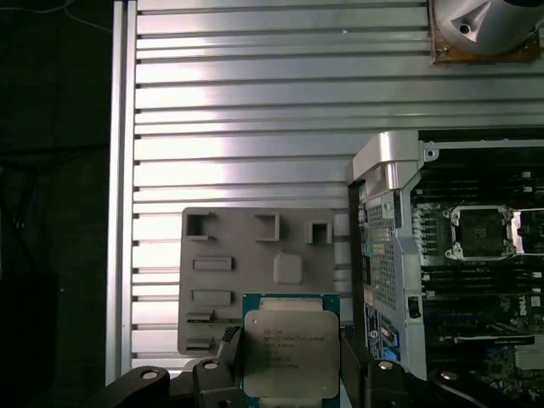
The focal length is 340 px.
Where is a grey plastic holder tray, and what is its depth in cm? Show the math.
Location: (239, 251)
Opposite edges: (180, 281), (333, 283)
Apparent span = sqrt((333 - 180)^2 + (283 - 281)^2) = 153 px
True span ≈ 21.6 cm
Distance = focal length * true span / apparent span = 340 * 21.6 / 153 = 48.0 cm
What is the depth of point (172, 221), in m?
0.493
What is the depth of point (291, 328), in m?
0.151
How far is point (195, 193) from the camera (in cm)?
49.6
